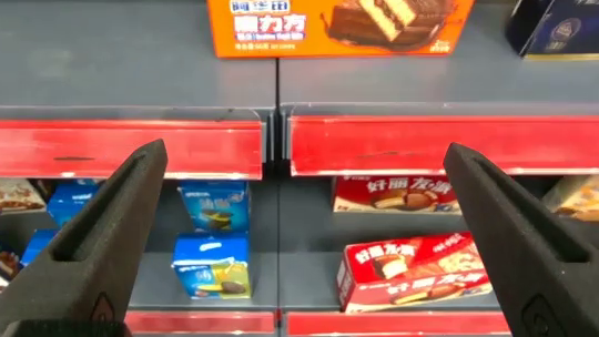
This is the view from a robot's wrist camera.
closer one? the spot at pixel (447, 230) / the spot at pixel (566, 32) The spot at pixel (566, 32)
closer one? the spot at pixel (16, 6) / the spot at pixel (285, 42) The spot at pixel (285, 42)
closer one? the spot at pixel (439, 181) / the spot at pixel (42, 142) The spot at pixel (42, 142)
